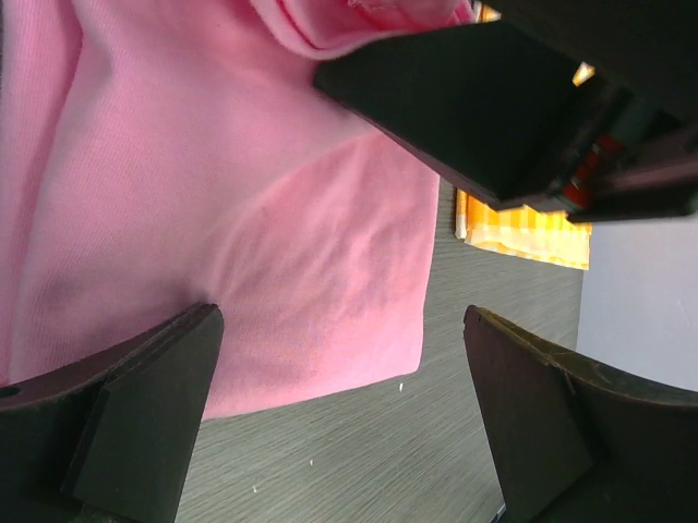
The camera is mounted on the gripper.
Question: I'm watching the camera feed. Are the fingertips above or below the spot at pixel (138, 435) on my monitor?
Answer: The fingertips appear above the spot at pixel (138, 435) in the image.

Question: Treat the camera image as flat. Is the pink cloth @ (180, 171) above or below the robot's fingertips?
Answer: The pink cloth @ (180, 171) appears above the robot's fingertips in the camera image.

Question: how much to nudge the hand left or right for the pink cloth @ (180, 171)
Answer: Just about 4.8 centimetres to the left.

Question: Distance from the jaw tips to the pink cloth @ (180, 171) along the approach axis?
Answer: 2.4 centimetres more.

